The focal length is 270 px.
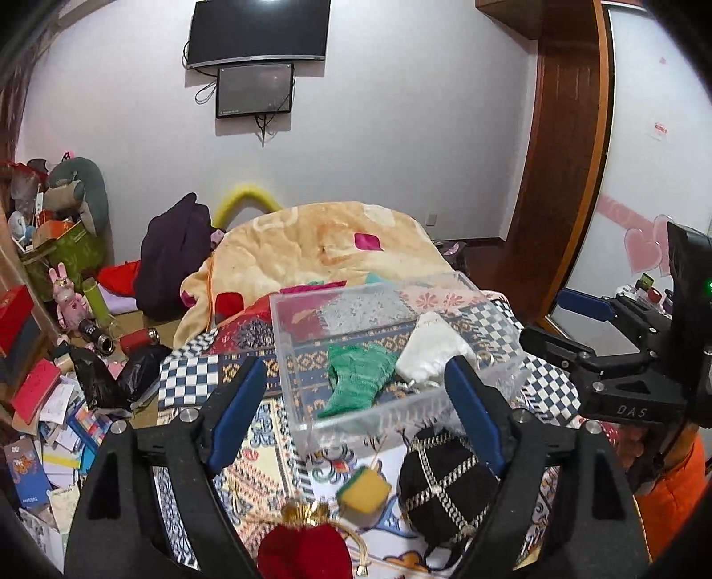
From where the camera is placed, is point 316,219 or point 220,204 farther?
point 220,204

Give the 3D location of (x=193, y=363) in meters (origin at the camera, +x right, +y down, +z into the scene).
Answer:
(-0.209, 0.097, 0.296)

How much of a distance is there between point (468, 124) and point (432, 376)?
198.2cm

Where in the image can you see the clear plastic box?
[294, 379]

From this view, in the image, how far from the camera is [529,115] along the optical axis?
163.3cm

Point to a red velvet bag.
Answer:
(303, 552)

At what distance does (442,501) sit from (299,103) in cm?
162.4

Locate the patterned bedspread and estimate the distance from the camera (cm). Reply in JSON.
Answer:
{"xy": [187, 383], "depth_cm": 27.1}

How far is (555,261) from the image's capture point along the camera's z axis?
1.719m

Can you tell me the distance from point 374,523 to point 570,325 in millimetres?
1546

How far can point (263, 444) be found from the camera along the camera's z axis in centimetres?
22.9

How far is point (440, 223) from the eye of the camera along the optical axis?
2019 mm

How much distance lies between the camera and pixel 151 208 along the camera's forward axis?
120.6 cm

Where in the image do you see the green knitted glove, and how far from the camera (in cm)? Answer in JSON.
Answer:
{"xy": [359, 382], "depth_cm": 26.8}

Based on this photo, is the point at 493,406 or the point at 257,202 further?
the point at 257,202

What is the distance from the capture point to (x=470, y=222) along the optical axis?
2126 mm

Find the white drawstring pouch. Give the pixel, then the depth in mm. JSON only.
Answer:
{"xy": [430, 355], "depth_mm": 287}

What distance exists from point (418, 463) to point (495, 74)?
2.367 m

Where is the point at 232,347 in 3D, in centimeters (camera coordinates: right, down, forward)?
(-19.4, 9.3, 38.9)

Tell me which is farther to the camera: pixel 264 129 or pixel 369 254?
pixel 264 129

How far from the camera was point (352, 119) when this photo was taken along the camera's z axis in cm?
137.2

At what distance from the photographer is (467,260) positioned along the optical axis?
6.732ft
